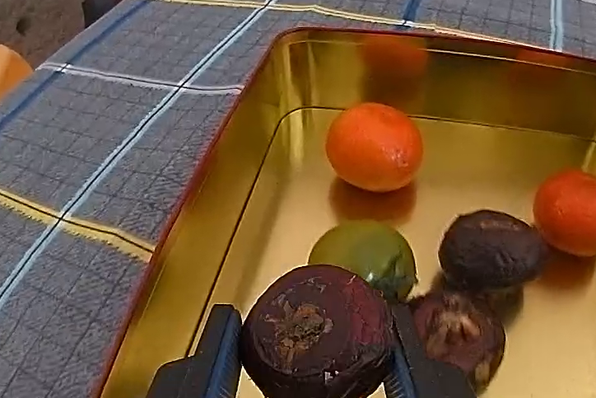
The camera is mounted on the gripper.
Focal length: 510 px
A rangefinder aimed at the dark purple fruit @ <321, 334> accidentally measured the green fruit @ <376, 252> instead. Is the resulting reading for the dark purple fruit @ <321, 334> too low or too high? too high
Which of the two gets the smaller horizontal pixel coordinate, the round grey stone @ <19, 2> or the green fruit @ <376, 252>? the round grey stone
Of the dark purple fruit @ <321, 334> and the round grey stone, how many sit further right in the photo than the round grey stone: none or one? one
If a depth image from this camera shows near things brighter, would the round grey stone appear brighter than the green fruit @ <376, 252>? no
